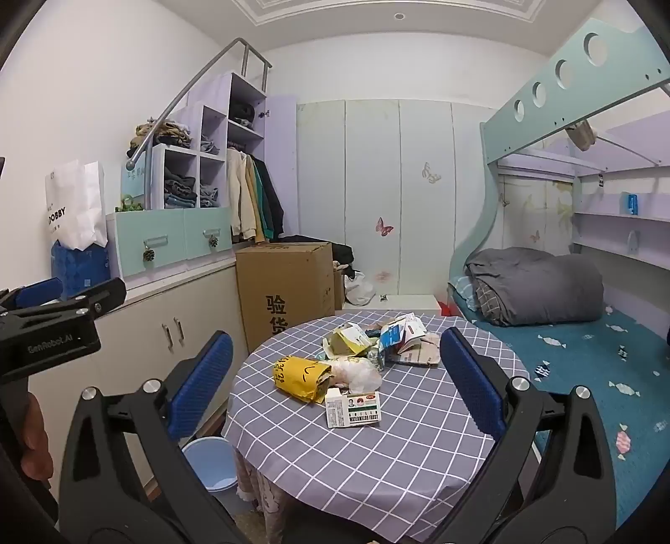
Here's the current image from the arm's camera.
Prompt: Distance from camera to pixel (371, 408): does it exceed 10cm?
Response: yes

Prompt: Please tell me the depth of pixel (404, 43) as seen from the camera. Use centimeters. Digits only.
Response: 149.7

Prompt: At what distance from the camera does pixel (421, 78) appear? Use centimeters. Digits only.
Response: 153.8

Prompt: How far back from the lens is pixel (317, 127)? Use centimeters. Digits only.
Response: 174.5

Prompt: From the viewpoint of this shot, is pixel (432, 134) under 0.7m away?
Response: no

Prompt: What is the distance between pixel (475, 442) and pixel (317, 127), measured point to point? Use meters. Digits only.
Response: 1.957

